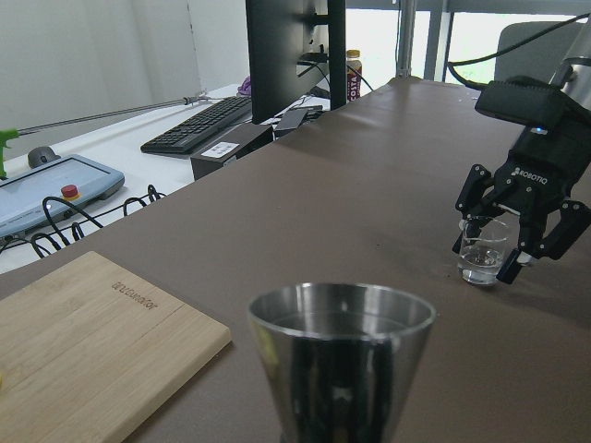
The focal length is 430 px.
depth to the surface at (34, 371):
38.2 centimetres
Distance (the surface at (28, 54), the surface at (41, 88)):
17.4 centimetres
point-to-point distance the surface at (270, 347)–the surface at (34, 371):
30.5 centimetres
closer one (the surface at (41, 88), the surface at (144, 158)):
the surface at (144, 158)
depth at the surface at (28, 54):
222.7 centimetres
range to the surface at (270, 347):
18.8 centimetres
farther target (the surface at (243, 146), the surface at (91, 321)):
the surface at (243, 146)
